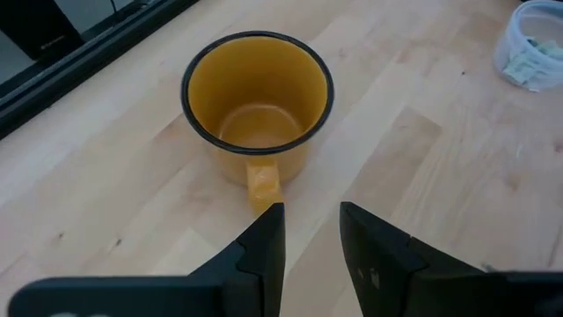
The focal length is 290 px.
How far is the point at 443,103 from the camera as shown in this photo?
33.6cm

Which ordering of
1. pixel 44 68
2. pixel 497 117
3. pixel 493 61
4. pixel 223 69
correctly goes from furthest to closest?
pixel 44 68
pixel 493 61
pixel 497 117
pixel 223 69

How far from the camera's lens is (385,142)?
0.31 metres

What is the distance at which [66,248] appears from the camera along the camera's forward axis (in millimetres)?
247

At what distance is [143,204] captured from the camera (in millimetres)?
267

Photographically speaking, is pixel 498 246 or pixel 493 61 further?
pixel 493 61

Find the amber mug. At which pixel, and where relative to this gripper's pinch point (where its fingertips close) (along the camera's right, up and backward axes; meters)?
(258, 104), offset (-0.037, 0.080, -0.193)

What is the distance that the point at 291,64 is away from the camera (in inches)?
9.65

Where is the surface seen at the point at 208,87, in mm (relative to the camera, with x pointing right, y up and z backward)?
(-64, 62, -239)

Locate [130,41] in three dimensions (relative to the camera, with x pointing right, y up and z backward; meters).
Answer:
(-0.186, 0.145, -0.342)

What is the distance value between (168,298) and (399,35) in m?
0.42

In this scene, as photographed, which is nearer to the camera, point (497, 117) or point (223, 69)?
point (223, 69)

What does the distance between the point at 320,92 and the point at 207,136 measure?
95 mm

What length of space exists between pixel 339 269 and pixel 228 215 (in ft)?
0.37

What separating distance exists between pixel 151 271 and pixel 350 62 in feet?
1.03

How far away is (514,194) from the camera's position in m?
0.29

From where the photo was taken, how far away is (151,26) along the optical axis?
1.157 ft

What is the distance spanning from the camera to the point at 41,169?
0.28 m
